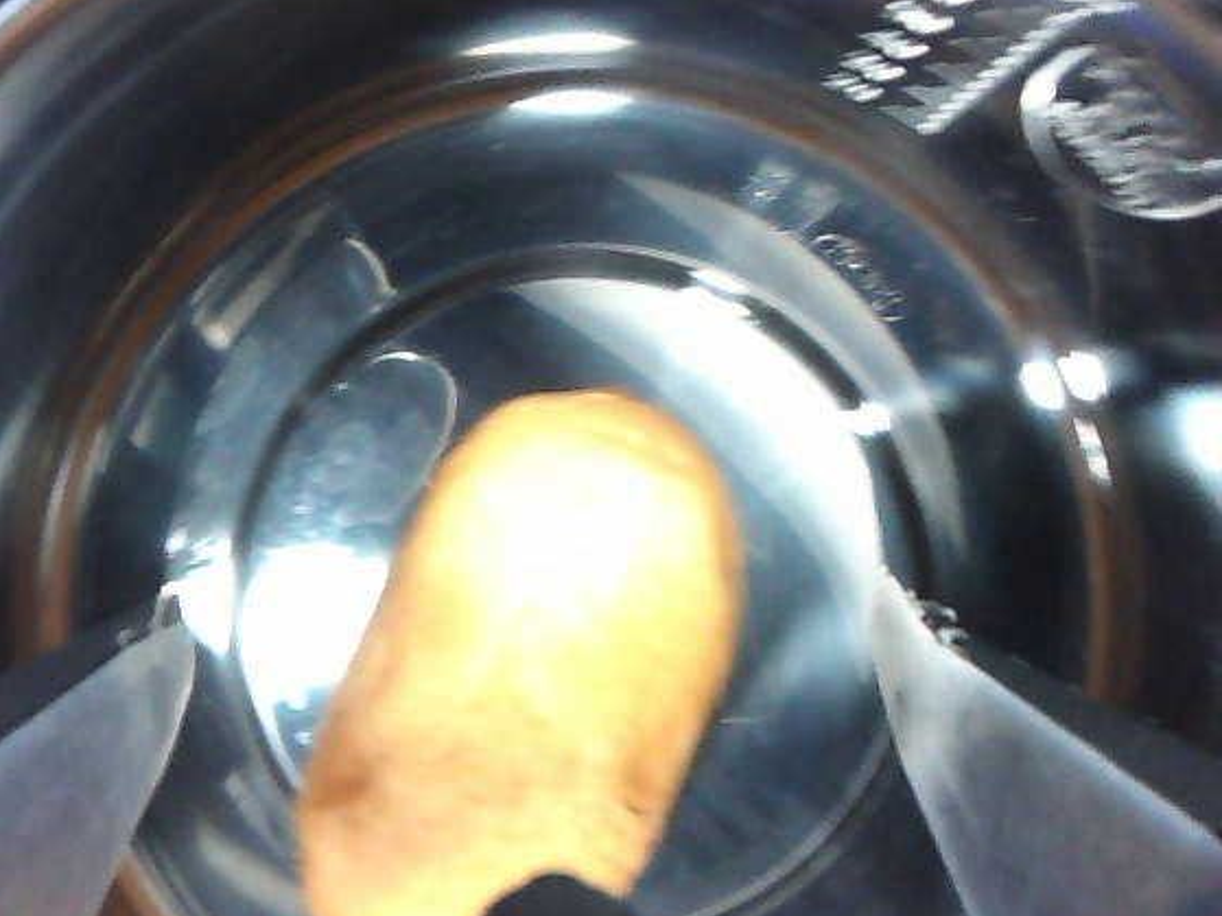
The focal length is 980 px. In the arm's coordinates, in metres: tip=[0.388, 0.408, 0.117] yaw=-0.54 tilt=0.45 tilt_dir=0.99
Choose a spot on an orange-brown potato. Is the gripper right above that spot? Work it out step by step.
Orange-brown potato: pixel (523, 652)
Where the gripper would land: (539, 620)
Gap right in the picture ≈ -0.002 m
Gap up in the picture ≈ -0.004 m
Picture right, in the arm's axes = (cos(yaw), sin(yaw)) = (cos(-0.54), sin(-0.54)) = (0.858, -0.514)
Picture up, in the arm's axes = (-sin(yaw), cos(yaw)) = (0.514, 0.858)
Move = gap right × picture right + gap up × picture up = -0.002 × (0.858, -0.514) + (-0.004) × (0.514, 0.858) = (-0.004, -0.002) m
New position = tip + move = (0.388, 0.408) + (-0.004, -0.002) = (0.384, 0.406) m
Distance to move = √((-0.004)² + (-0.002)²) = 0.004 m
Lined up (within 0.02 m)? 0.004 < 0.02, so yes
